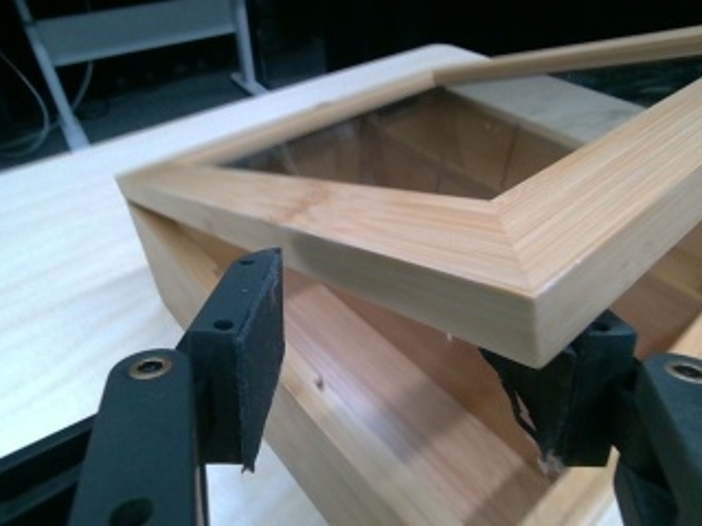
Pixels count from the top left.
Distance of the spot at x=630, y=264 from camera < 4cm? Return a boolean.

false

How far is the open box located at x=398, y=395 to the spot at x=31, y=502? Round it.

~19cm

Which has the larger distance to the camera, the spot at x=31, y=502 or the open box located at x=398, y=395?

the open box located at x=398, y=395

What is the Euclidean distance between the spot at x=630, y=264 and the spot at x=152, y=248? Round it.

~22cm

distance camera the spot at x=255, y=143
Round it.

~27cm

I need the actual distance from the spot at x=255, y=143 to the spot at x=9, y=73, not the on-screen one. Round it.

~199cm

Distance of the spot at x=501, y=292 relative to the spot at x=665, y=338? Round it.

~18cm

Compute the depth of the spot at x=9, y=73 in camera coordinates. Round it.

~173cm

